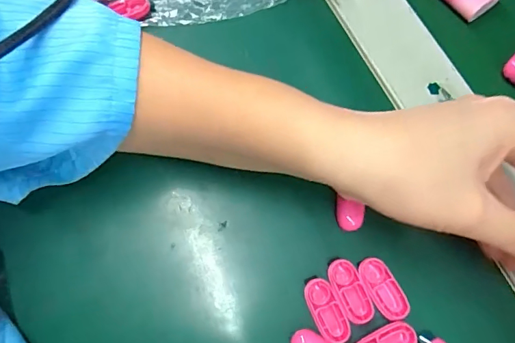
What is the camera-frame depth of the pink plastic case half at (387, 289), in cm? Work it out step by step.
Opposite edges: (365, 259), (402, 320)
True size across the line of sight ≈ 3.9 cm
Size in the image = √((402 − 365)² + (320 − 259)²) = 71 px
Focal length ≈ 440 px
Distance from the camera = focal length × true size ÷ size in the image = 440 × 3.9 ÷ 71 = 24.2 cm
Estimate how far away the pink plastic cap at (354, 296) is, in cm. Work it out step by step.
Opposite edges: (335, 260), (367, 323)
True size across the line of sight ≈ 3.8 cm
Size in the image = √((367 − 335)² + (323 − 260)²) = 71 px
Distance from the camera = focal length × true size ÷ size in the image = 440 × 3.8 ÷ 71 = 23.5 cm
